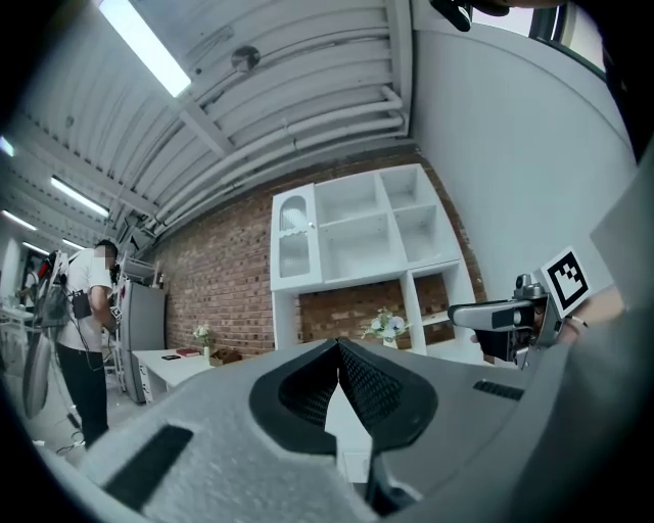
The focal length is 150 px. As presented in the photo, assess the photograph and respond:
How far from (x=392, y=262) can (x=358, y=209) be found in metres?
0.435

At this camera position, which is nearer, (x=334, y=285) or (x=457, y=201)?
(x=334, y=285)

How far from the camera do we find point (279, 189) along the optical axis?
4.705 feet

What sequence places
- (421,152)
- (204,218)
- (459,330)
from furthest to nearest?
(204,218)
(421,152)
(459,330)

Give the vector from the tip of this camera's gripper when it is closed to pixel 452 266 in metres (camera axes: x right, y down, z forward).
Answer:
(0.584, -0.034, 0.537)

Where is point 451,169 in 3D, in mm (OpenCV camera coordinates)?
(887, -692, 872)

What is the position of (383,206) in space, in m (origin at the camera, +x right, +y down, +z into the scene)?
(0.295, -0.312, 0.818)

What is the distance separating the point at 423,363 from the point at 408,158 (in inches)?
65.10

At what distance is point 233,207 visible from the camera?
1.555 m

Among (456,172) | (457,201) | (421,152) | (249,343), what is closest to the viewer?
(456,172)

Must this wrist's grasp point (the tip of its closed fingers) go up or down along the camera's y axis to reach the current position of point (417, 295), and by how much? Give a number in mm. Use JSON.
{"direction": "down", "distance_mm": 156}

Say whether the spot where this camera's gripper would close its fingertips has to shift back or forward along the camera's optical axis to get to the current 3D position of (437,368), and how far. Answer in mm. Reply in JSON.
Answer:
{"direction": "back", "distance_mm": 52}

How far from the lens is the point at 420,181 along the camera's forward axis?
0.821m

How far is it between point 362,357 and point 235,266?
151.6 centimetres

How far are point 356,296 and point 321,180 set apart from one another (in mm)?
1075

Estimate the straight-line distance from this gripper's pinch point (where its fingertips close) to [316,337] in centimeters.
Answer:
97.2

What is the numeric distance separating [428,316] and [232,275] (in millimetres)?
1585

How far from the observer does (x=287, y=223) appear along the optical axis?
34.57 inches

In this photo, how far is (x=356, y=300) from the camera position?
3.182 ft

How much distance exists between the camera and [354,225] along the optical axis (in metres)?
0.858

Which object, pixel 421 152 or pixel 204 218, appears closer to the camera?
pixel 421 152

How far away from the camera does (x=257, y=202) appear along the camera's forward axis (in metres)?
1.464

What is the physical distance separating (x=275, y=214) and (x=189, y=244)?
169.1cm

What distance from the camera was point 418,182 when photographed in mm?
847

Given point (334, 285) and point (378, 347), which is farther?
point (334, 285)

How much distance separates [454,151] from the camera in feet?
2.514

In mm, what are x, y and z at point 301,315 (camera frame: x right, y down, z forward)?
(-203, 368, 1029)
